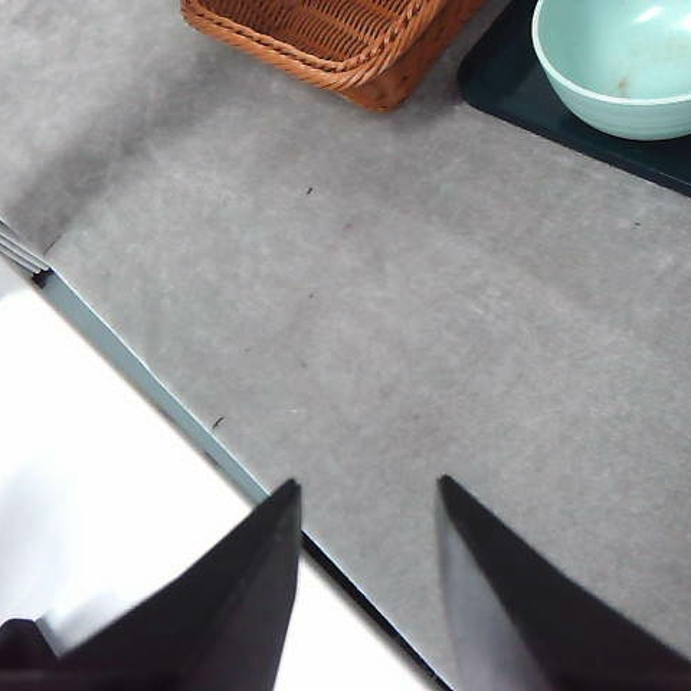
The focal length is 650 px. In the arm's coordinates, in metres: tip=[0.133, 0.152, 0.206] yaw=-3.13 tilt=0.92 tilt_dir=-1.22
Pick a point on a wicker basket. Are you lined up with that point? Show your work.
Wicker basket: at (369, 51)
Where the gripper would land if it went straight down: (537, 602)
Offset right in the picture ~ -0.048 m
Offset up in the picture ~ 0.274 m
Picture right, in the arm's axes = (cos(yaw), sin(yaw)) = (cos(-3.13), sin(-3.13)) = (-1.000, -0.012)
Picture up, in the arm's axes = (-sin(yaw), cos(yaw)) = (0.012, -1.000)
Move = offset right * picture right + offset up * picture up = -0.048 * (-1.000, -0.012) + 0.274 * (0.012, -1.000) = (0.051, -0.273) m
Target = tip + move = (0.133, 0.152) + (0.051, -0.273) = (0.184, -0.121) m
Distance to move = sqrt(0.051**2 + (-0.273)**2) = 0.278 m
Lined up (within 0.02 m)? 0.278 >= 0.02, so no
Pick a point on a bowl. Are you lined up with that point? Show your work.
Bowl: at (644, 68)
Where the gripper would land if it went straight down: (537, 602)
Offset right in the picture ~ 0.088 m
Offset up in the picture ~ 0.270 m
Picture right, in the arm's axes = (cos(yaw), sin(yaw)) = (cos(-3.13), sin(-3.13)) = (-1.000, -0.012)
Picture up, in the arm's axes = (-sin(yaw), cos(yaw)) = (0.012, -1.000)
Move = offset right * picture right + offset up * picture up = 0.088 * (-1.000, -0.012) + 0.270 * (0.012, -1.000) = (-0.085, -0.271) m
Target = tip + move = (0.133, 0.152) + (-0.085, -0.271) = (0.048, -0.119) m
Distance to move = sqrt((-0.085)**2 + (-0.271)**2) = 0.284 m
Lined up (within 0.02 m)? 0.284 >= 0.02, so no
